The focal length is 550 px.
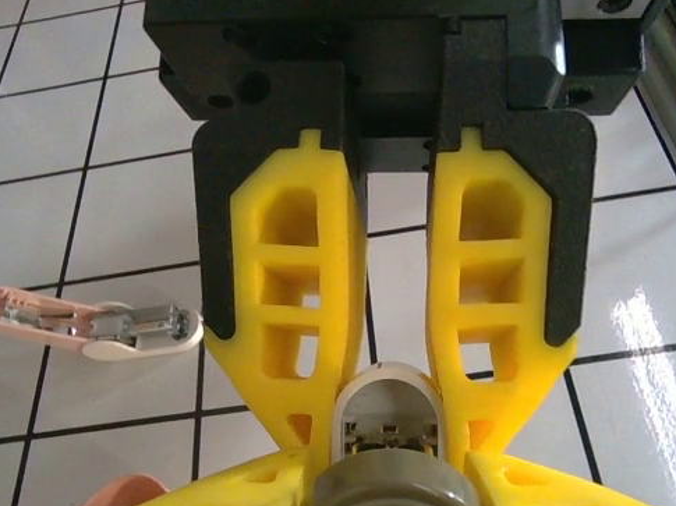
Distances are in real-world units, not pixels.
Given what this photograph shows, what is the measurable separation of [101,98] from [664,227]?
429 mm

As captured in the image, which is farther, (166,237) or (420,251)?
(166,237)

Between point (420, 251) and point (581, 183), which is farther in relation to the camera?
point (420, 251)

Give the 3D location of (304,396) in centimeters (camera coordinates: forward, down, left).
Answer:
(9.9, 2.6, 0.6)

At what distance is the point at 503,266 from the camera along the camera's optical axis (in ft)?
0.31

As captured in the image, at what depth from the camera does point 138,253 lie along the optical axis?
0.37 meters

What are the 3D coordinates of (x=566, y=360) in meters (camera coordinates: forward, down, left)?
(0.092, 0.019, -0.040)

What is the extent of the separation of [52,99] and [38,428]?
0.28m

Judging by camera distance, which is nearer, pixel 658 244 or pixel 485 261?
pixel 485 261

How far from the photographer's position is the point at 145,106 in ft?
1.48

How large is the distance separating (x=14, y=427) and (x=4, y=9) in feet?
1.44

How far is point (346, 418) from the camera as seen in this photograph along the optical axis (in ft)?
0.33

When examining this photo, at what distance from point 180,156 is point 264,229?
1.108 ft

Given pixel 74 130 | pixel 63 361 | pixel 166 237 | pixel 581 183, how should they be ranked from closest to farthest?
pixel 581 183 < pixel 63 361 < pixel 166 237 < pixel 74 130

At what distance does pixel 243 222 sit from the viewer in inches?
3.82

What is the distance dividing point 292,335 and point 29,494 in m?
0.27

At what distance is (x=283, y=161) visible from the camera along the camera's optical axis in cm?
9.5

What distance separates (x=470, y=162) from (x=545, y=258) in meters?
0.02

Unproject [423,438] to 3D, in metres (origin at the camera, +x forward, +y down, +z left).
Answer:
(0.100, 0.034, -0.016)

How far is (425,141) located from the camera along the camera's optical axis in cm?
13.5

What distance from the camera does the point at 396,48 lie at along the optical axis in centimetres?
10.0

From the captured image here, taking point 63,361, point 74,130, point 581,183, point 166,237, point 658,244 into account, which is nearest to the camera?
point 581,183

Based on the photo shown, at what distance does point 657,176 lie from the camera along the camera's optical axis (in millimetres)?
330
